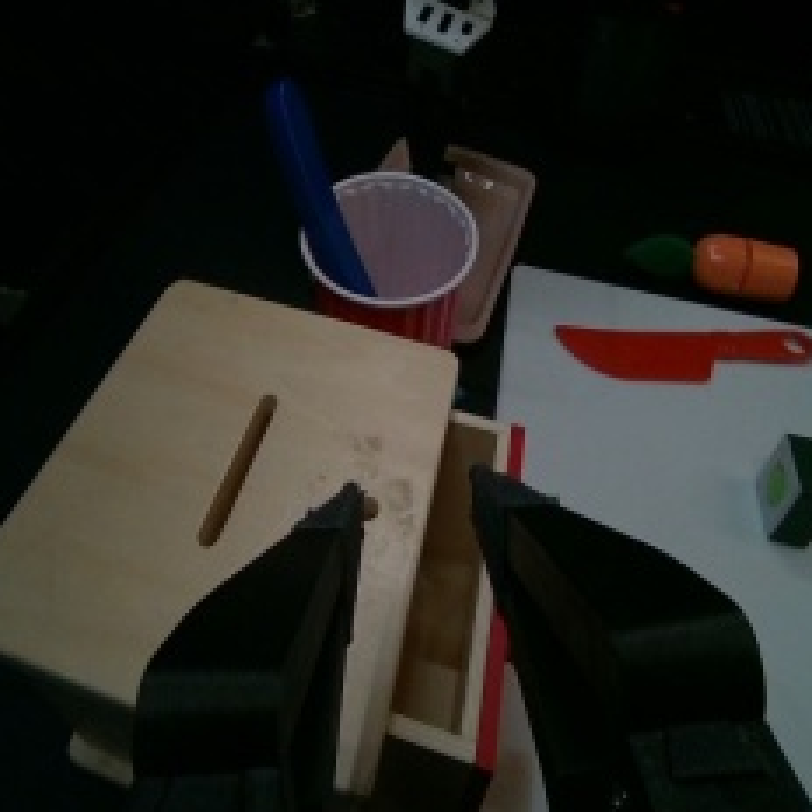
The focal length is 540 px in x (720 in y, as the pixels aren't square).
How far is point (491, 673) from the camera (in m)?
0.180
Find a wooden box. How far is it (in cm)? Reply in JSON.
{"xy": [208, 453], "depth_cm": 21.0}
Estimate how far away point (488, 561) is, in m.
0.135
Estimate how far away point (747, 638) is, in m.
0.072
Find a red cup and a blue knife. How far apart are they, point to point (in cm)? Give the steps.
Red cup: pixel (407, 236), depth ≈ 34.0 cm
Blue knife: pixel (302, 152), depth ≈ 27.6 cm
Offset in the image plane ≈ 5.7 cm
Depth offset = 34.0 − 27.6 = 6.4 cm
Distance = √(offset in the image plane² + depth offset²) = √(5.7² + 6.4²) = 8.6 cm
